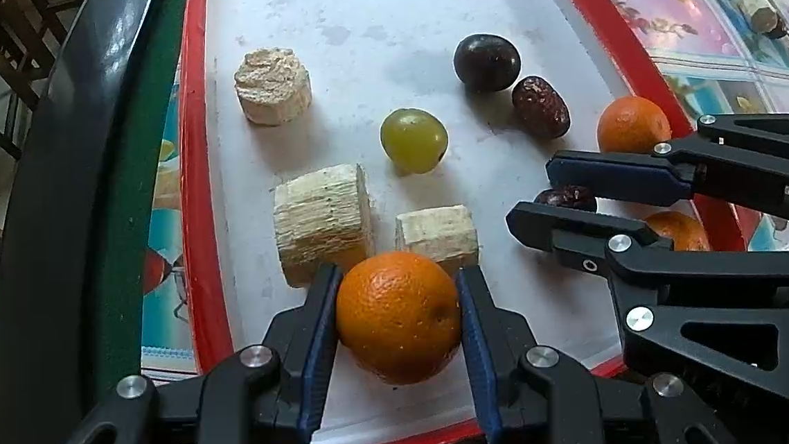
If a depth cutoff kept only the closer of the orange at (399,316) and the green grape at (413,141), would the orange at (399,316) be kept?
Yes
Assuming the green grape at (413,141) and the orange at (399,316) were identical in real size, which would cover more pixels, the green grape at (413,141) or the orange at (399,316)?
The orange
